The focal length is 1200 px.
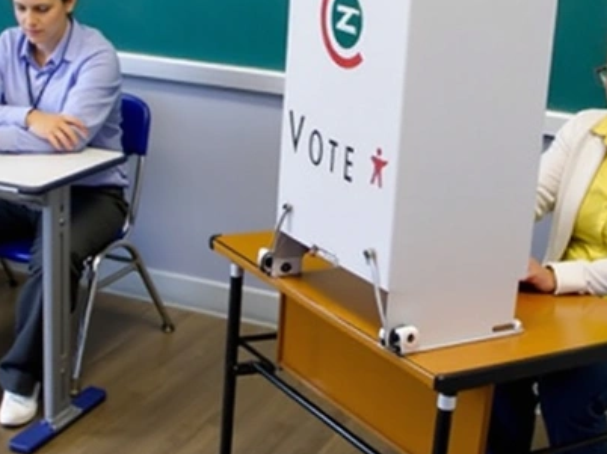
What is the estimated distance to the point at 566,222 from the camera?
8.65 ft

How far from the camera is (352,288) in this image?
2.17m

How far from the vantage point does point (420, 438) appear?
6.97 feet

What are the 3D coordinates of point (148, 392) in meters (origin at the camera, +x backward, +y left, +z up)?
(-3.39, 0.44, -0.47)

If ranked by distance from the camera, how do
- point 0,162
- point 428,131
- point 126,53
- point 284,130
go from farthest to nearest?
1. point 126,53
2. point 0,162
3. point 284,130
4. point 428,131

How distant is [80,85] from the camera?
3238 mm

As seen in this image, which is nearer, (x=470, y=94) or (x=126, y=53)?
(x=470, y=94)

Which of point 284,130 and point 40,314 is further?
point 40,314

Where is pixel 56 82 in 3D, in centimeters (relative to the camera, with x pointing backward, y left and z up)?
(-332, 68, 40)

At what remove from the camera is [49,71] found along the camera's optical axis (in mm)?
3338

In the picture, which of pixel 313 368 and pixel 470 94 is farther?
pixel 313 368

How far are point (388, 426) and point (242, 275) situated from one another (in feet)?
1.49

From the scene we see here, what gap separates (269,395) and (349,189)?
1.57 metres

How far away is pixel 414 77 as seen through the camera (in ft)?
5.84

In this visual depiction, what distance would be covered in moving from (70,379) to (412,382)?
1.37 m

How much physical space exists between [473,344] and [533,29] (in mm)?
514

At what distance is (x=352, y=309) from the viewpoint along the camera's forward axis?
2061mm

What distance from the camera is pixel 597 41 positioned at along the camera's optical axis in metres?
3.25

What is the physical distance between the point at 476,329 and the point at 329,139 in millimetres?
397

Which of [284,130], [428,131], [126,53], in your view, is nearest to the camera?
[428,131]

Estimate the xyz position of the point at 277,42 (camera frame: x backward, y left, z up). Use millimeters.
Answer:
(-3678, 80, 562)

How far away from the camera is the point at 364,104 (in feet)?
6.17

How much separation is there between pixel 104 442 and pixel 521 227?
1.52 meters
